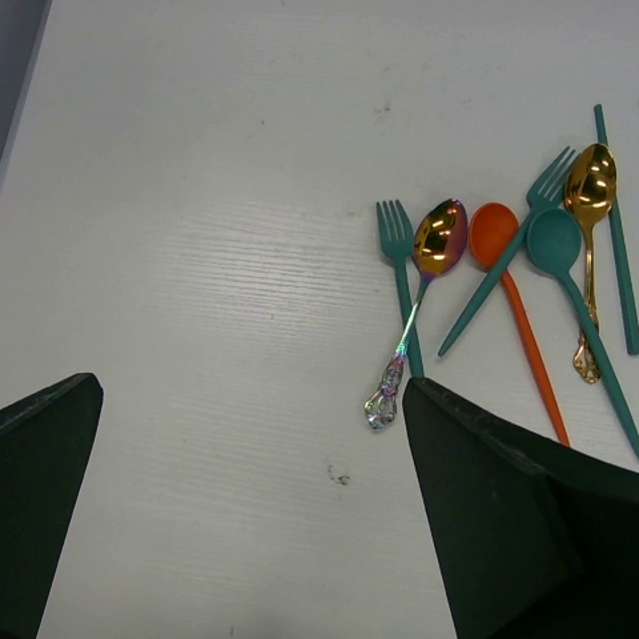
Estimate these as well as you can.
Which way would a fan aimed from the orange spoon near <493, 222> at the teal handle near <617, 233> push the air, right or left as seen by the camera? Answer in JSON.
Answer: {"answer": "right"}
If the image is rotated 180 degrees, which side of the gold spoon near <590, 187> does the orange spoon near <493, 222> end up on: left or right? Answer in JSON.
Answer: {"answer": "right"}
